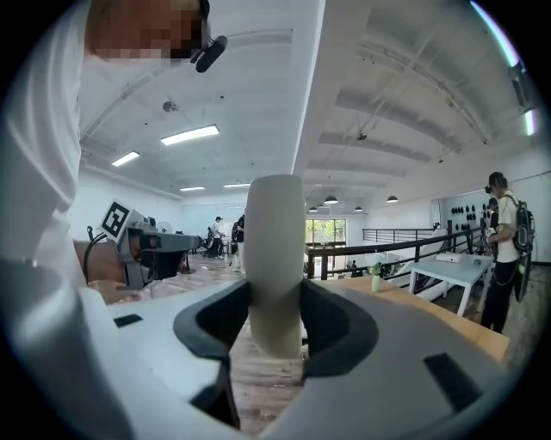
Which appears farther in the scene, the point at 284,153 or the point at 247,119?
the point at 284,153

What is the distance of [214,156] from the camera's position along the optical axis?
4186mm

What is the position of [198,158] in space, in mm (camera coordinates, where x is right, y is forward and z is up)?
(-2856, 4166, 2211)

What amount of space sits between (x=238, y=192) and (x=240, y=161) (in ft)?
6.40

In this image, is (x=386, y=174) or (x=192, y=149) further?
(x=386, y=174)

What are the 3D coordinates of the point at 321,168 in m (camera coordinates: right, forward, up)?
(1.882, 4.941, 2.043)

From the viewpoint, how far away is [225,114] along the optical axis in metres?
2.48

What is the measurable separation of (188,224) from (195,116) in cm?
519.9

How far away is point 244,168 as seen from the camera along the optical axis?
5123 mm

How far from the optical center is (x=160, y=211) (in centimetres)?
506.6

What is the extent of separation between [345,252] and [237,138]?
3.94m

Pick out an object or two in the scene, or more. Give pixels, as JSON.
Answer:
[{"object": "white handset", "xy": [274, 257]}]

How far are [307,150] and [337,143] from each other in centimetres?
273.7

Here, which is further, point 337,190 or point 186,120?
point 337,190

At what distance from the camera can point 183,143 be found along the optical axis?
10.643ft

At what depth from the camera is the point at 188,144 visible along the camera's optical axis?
10.935 feet

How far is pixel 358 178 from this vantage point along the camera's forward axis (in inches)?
227.76

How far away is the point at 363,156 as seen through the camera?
13.413 feet
